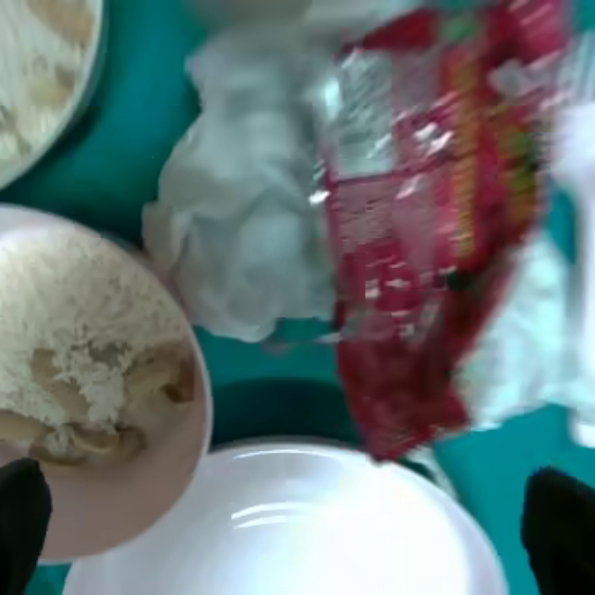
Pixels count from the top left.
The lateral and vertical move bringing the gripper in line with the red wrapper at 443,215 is 4.9 centimeters right and 2.3 centimeters up.
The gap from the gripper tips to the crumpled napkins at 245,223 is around 10.5 centimeters.
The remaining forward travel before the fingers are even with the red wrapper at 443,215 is 8.9 centimeters.
